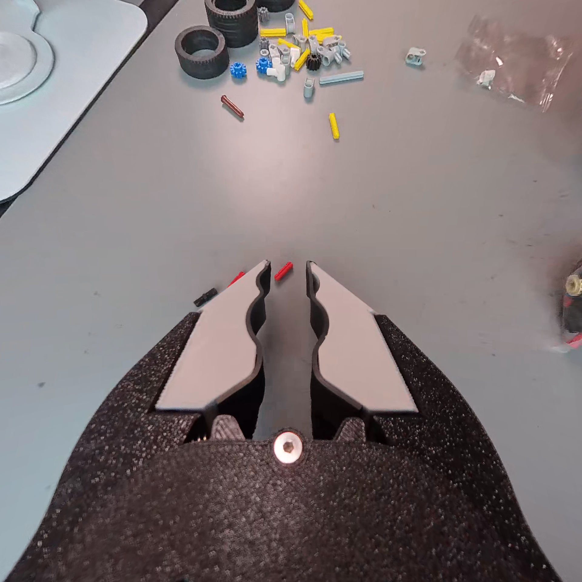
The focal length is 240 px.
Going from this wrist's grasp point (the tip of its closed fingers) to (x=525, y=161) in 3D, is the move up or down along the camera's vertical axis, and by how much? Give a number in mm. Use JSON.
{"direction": "up", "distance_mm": 88}

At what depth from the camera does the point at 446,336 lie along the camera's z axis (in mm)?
159

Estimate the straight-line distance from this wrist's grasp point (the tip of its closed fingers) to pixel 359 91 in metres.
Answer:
0.178

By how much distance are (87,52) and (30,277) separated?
20.4 cm

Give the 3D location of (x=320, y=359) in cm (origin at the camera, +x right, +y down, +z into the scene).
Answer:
(0.9, 2.2, 7.7)

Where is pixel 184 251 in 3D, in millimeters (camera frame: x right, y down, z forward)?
(-75, -28, 172)

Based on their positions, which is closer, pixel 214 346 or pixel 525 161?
pixel 214 346

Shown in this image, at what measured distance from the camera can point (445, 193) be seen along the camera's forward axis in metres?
0.186

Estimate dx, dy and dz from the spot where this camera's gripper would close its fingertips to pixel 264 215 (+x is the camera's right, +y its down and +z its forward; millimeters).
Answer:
(-20, -41, 27)

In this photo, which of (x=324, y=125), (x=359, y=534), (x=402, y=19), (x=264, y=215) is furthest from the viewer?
(x=402, y=19)

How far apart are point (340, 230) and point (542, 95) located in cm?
22.2

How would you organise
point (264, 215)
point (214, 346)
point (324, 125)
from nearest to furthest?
1. point (214, 346)
2. point (264, 215)
3. point (324, 125)

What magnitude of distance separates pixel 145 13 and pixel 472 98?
310 millimetres

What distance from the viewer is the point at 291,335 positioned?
158mm

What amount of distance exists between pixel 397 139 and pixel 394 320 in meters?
0.148

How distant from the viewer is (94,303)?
161 mm

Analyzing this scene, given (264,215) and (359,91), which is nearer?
(264,215)

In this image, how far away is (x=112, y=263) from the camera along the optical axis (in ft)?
0.552

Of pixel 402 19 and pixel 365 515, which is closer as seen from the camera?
pixel 365 515

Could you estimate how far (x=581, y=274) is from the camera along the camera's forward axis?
0.145 m

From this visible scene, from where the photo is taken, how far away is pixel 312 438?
14.3cm

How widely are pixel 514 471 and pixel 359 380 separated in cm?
15.0

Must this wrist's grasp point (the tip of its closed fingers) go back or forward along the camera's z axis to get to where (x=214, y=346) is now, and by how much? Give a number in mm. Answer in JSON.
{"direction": "back", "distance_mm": 72}

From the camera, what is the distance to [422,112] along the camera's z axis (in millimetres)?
206

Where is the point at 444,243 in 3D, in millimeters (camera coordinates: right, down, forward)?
(110, -34, 176)

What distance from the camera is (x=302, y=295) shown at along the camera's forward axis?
16.5cm

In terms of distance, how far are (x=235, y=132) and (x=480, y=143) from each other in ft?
0.652
